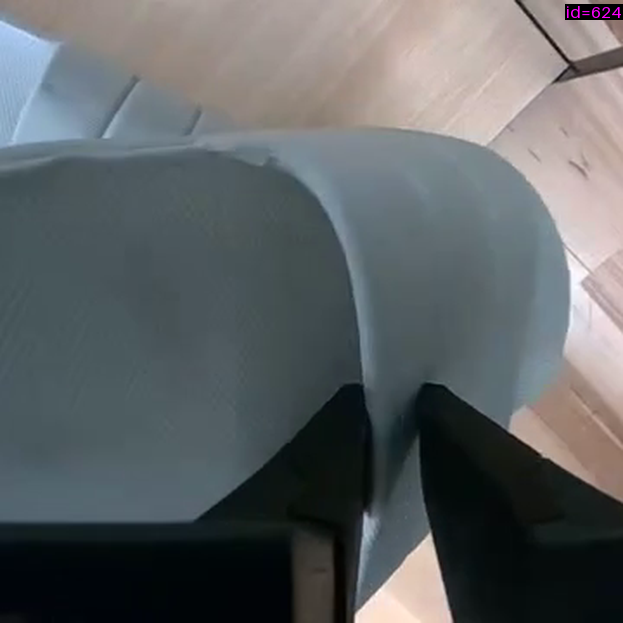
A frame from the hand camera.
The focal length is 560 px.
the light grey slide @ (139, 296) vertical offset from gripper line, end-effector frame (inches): up: 0.6
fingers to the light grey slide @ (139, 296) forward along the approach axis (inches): 1.1
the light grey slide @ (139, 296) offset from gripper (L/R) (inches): left: 2.3
